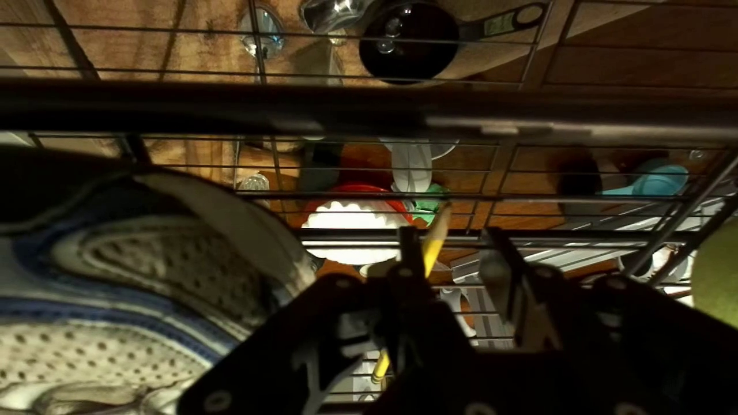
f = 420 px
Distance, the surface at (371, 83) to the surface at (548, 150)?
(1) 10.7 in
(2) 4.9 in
1
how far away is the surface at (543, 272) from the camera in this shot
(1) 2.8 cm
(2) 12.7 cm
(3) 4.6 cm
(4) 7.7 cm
2
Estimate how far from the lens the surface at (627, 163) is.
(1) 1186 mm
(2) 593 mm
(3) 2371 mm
2
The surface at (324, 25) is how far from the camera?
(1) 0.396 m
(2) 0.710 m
1
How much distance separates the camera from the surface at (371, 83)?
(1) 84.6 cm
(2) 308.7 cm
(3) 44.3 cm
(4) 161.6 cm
3
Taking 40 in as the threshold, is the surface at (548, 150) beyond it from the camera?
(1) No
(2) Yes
1
